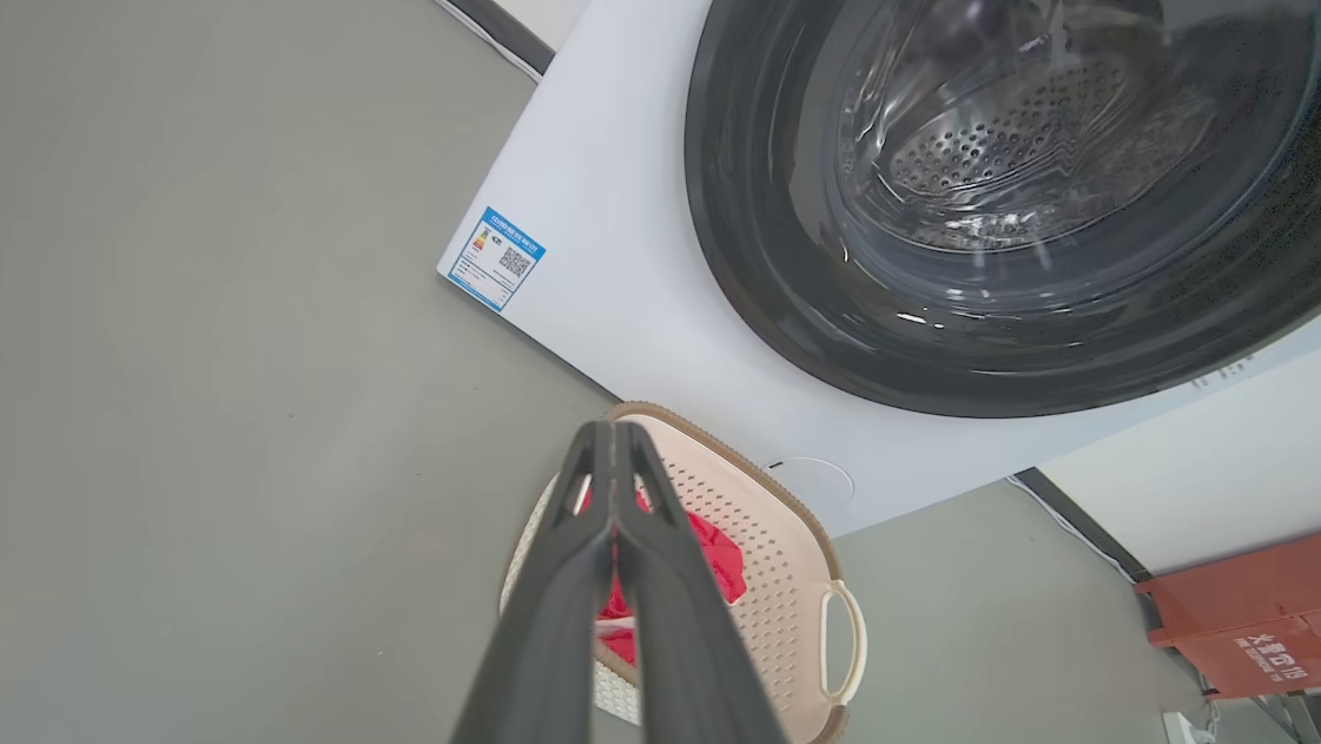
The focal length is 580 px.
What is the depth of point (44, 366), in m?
0.420
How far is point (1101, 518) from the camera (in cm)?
126.0
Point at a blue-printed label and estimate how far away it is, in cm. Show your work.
Location: (500, 256)
Edges: (467, 241), (522, 282)
Apparent size = √((522 − 467)² + (282 − 241)²) = 69 px
Real size ≈ 7.0 cm
Depth = focal length × real size / apparent size = 580 × 7.0 / 69 = 58.8 cm
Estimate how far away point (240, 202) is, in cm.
57.8
